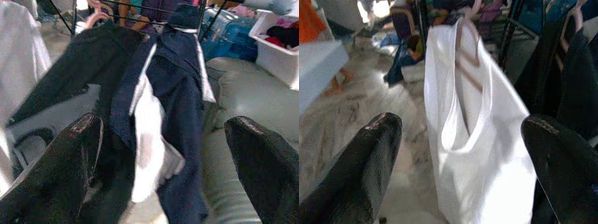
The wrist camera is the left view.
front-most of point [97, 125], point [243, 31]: Point [97, 125].
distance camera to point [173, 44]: 293 millimeters.
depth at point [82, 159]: 74 millimeters.
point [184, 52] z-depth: 293 millimeters.
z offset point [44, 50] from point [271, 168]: 466 millimeters.
